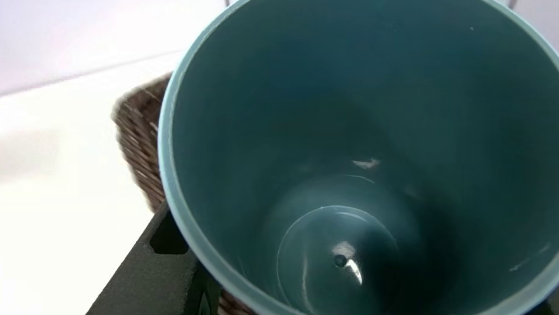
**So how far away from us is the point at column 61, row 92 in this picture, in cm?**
48.8 centimeters

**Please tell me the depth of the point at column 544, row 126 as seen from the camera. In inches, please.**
3.2 inches

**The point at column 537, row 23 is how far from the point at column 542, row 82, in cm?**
14.2 centimeters

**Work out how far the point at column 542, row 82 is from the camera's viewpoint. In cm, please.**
7.9 centimeters

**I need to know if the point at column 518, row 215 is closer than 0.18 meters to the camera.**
yep

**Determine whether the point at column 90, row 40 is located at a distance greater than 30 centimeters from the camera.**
yep

